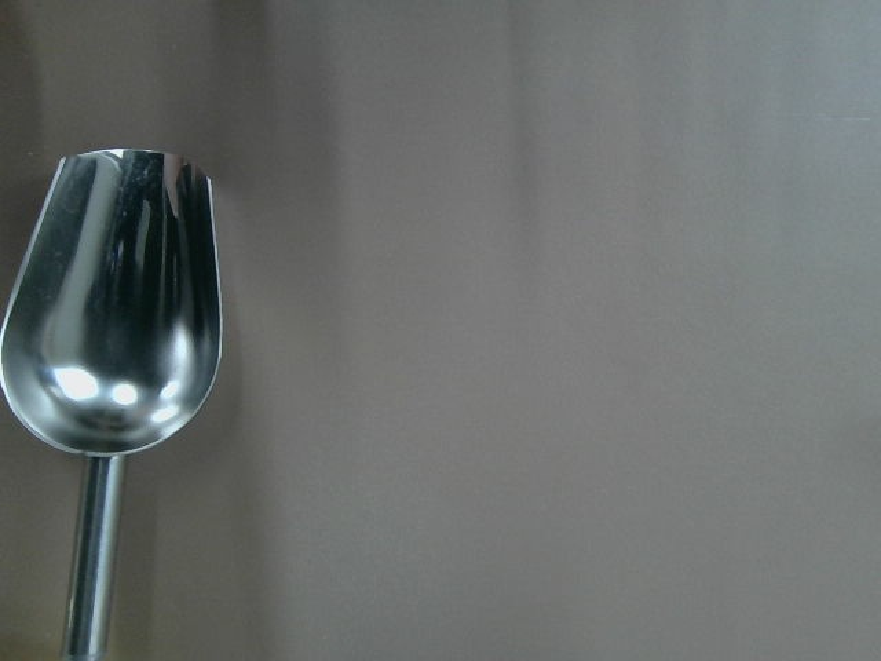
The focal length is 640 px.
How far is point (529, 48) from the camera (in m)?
0.328
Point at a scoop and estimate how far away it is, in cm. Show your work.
Pixel: (110, 303)
Opposite edges: (110, 150), (110, 590)
Size in the image = 590 − 150 = 440 px
Physical size ≈ 20.2 cm
Distance = focal length × physical size ÷ size in the image = 640 × 20.2 ÷ 440 = 29.4 cm
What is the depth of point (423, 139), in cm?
32.8
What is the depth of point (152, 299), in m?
0.293
